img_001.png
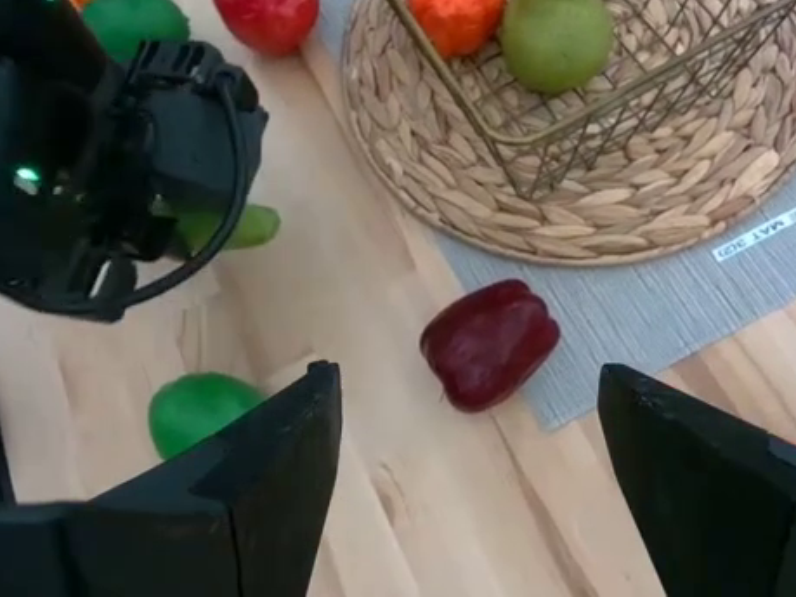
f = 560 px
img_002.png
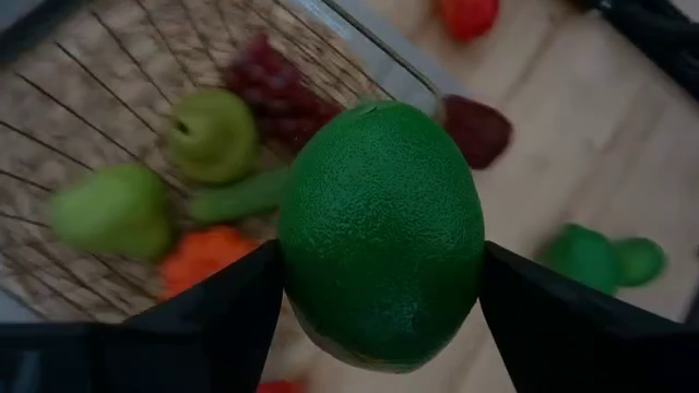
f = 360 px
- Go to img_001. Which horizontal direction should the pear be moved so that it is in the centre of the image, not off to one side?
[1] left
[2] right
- 1
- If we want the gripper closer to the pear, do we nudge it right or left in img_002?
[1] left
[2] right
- 1
